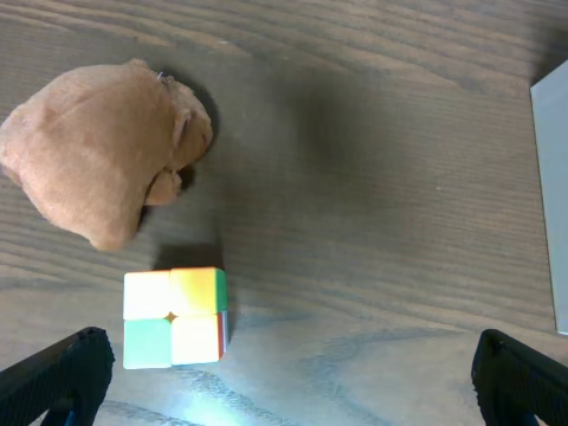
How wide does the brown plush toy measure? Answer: 9.8 centimeters
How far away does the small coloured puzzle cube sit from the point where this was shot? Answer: 20.3 centimeters
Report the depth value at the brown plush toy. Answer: 18.6 centimeters
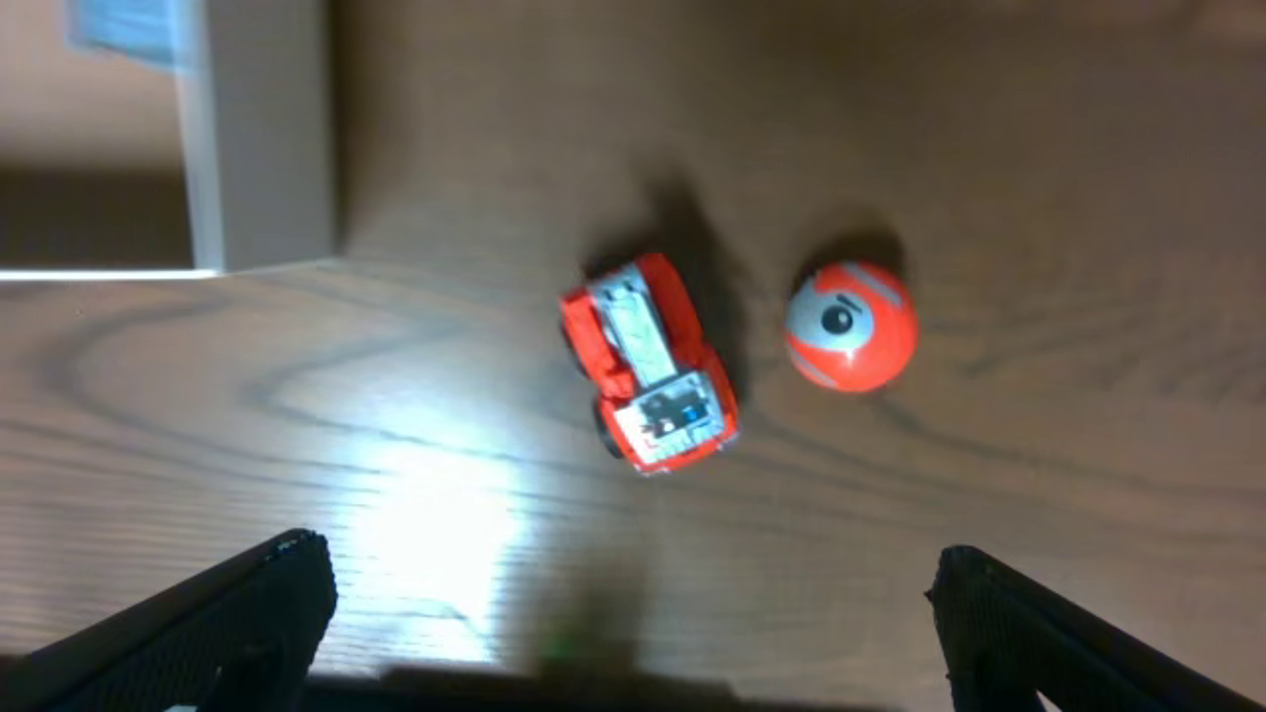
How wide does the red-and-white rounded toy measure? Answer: 5.5 centimeters
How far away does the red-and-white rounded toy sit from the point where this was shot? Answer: 26.8 centimeters
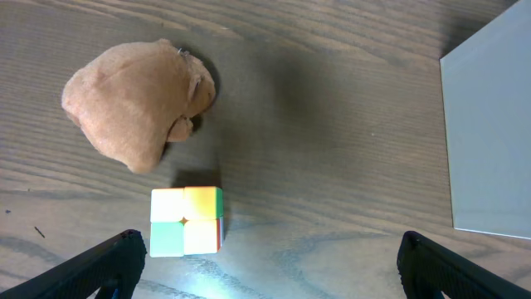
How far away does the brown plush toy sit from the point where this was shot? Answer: 18.5 centimeters
